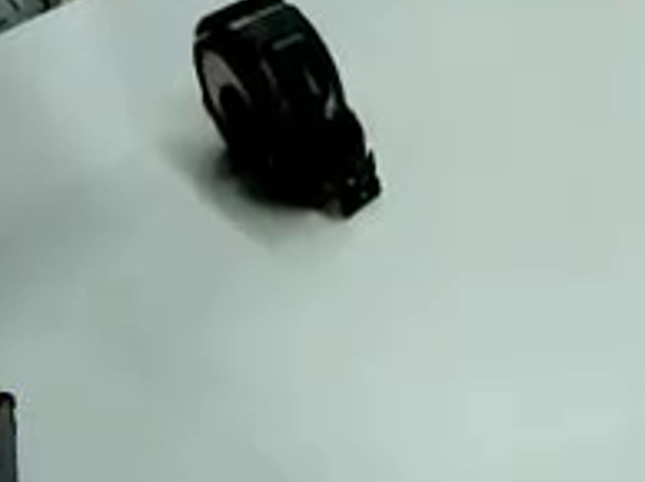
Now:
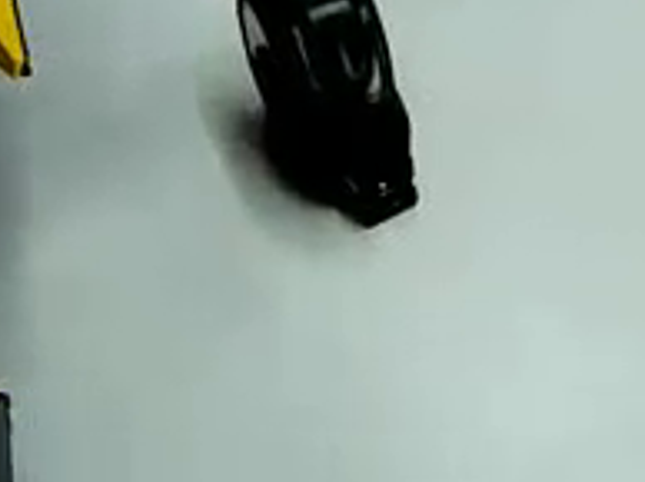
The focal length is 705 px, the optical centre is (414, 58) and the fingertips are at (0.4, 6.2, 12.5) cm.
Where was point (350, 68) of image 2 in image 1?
[315, 86]
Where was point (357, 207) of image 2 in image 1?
[334, 201]
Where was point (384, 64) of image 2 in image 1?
[335, 85]
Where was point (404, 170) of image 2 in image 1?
[366, 167]
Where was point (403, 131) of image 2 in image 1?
[359, 138]
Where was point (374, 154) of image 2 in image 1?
[339, 157]
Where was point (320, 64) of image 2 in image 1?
[288, 87]
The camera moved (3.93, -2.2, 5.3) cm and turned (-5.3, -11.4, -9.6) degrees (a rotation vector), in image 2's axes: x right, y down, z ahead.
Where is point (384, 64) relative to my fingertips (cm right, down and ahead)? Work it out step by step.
Same point in image 1: (335, 85)
Lens distortion: small
Without the rotation = (335, 85) rotated by (5.3, 11.4, 9.6) degrees = (477, 18)
Disparity in x = 477 - 384 = 93 px
Pixels from centre = 477 - 414 = 63 px
Depth = (focal length * move right - pixels from centre * move ahead) / disparity = (705 * 3.93 - 63 * 5.3) / 93 = (2770.65 - 333.9) / 93 = 2436.75 / 93 = 26.2 cm
Right of the camera = (x - centre x) * depth / focal length = (384 - 414) * 26.2 / 705 = -1.1 cm
Down from the camera = (y - centre y) * depth / focal length = (64 - 58) * 26.2 / 705 = 0.2 cm
Offset = (right, down, depth) - fingertips = (-1.1, 0.2, 26.2) - (0.4, 6.2, 12.5) = (-1.5, -6.0, 13.7) cm
Is that point where the fingertips would close? no
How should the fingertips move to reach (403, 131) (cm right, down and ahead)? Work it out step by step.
Same point in image 1: (359, 138)
Lens distortion: small
Without the rotation = (359, 138) rotated by (5.3, 11.4, 9.6) degrees = (492, 74)
Disparity in x = 492 - 403 = 89 px
Pixels from centre = 492 - 414 = 78 px
Depth = (focal length * move right - pixels from centre * move ahead) / disparity = (705 * 3.93 - 78 * 5.3) / 89 = (2770.65 - 413.4) / 89 = 2357.25 / 89 = 26.5 cm
Right of the camera = (x - centre x) * depth / focal length = (403 - 414) * 26.5 / 705 = -0.4 cm
Down from the camera = (y - centre y) * depth / focal length = (131 - 58) * 26.5 / 705 = 2.7 cm
Offset = (right, down, depth) - fingertips = (-0.4, 2.7, 26.5) - (0.4, 6.2, 12.5) = (-0.8, -3.5, 14.0) cm
Is that point where the fingertips would close? no
